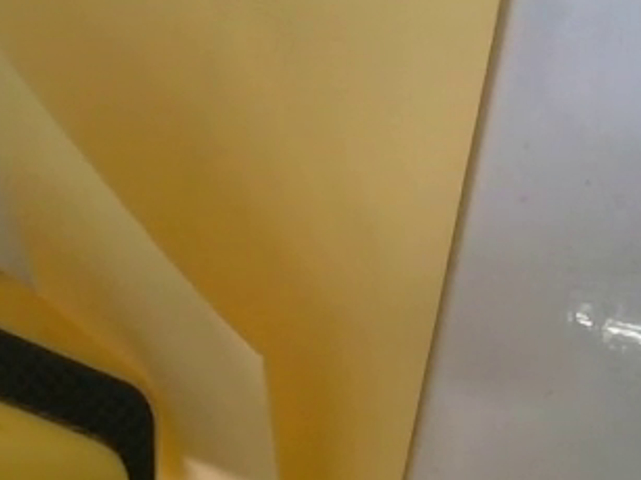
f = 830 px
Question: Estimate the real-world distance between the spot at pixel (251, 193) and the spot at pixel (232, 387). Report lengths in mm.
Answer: Around 24 mm

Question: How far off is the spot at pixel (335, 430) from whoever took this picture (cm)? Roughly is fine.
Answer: Around 9 cm

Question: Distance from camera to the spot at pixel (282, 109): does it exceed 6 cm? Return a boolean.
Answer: True

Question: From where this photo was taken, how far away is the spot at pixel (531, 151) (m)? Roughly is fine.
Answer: Around 0.08 m

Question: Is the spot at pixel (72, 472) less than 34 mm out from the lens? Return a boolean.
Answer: False

